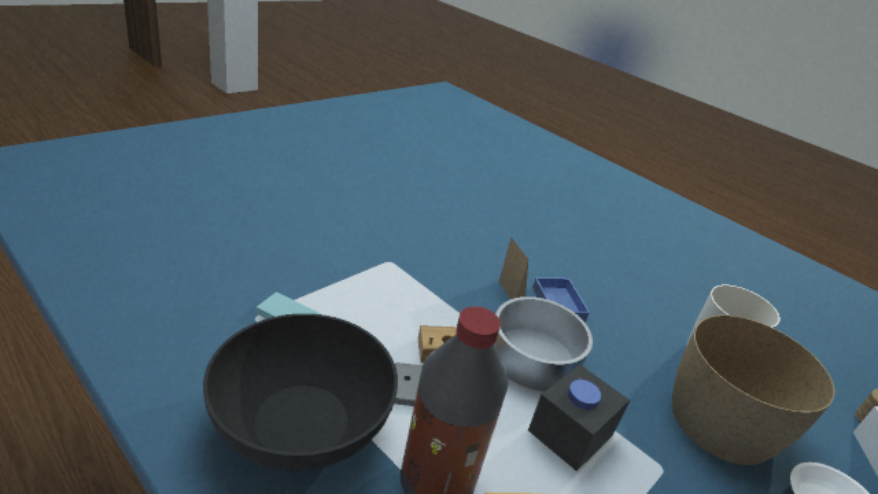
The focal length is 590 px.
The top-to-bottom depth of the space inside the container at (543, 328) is 4 cm.
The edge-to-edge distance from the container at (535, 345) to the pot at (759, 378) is 9 cm.
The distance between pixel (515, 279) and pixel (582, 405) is 22 cm.
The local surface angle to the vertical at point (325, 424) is 90 degrees.
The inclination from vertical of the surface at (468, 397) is 29 degrees.
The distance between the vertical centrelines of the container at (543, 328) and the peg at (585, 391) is 10 cm.
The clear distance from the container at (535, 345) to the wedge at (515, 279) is 4 cm.
